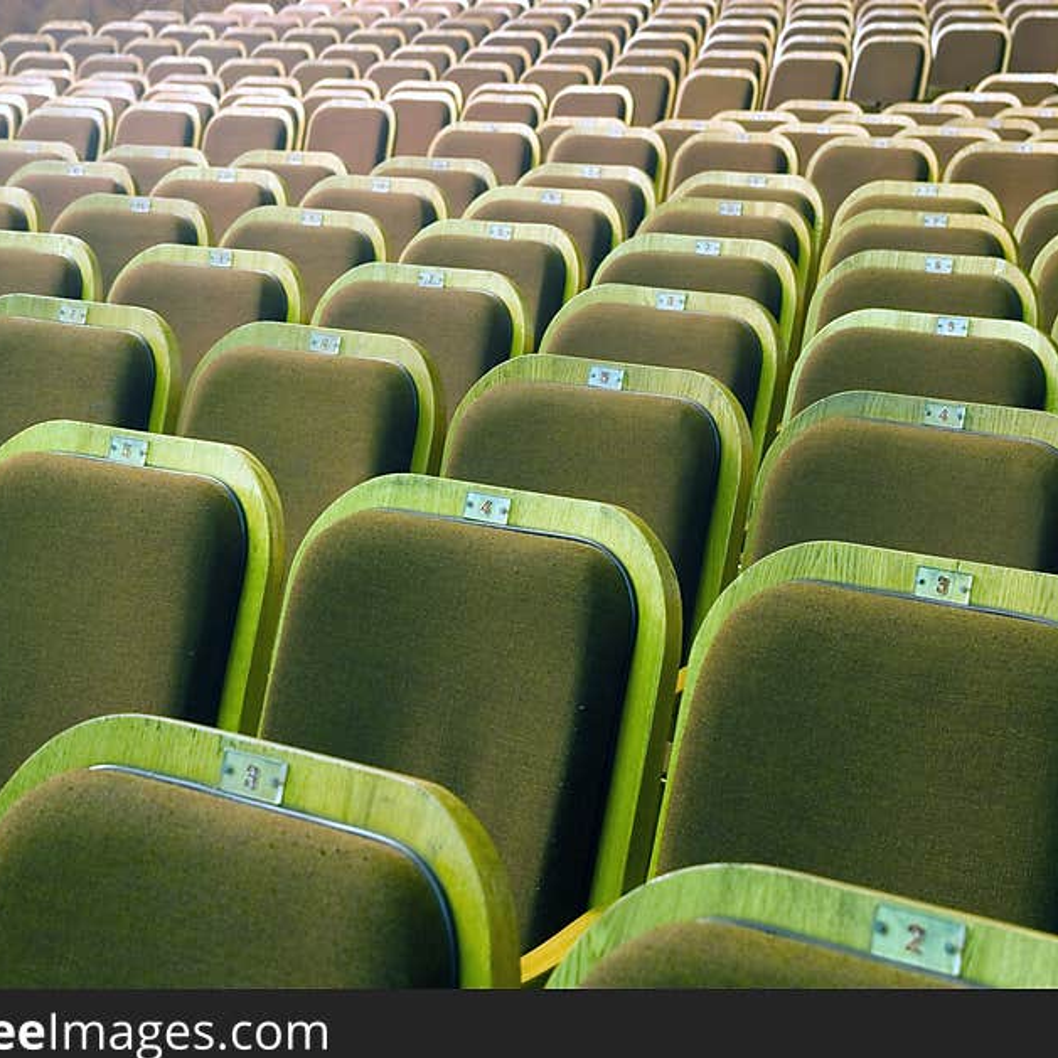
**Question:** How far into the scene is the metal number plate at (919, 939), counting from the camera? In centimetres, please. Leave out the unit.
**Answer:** 174

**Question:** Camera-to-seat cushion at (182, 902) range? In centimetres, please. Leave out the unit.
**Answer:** 198

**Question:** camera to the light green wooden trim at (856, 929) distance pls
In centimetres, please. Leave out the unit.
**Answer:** 176

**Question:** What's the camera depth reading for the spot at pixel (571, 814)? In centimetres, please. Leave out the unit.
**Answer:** 260

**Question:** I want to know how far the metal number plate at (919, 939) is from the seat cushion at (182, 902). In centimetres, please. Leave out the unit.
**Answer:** 59

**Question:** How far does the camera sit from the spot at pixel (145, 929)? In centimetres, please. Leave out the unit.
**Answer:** 200

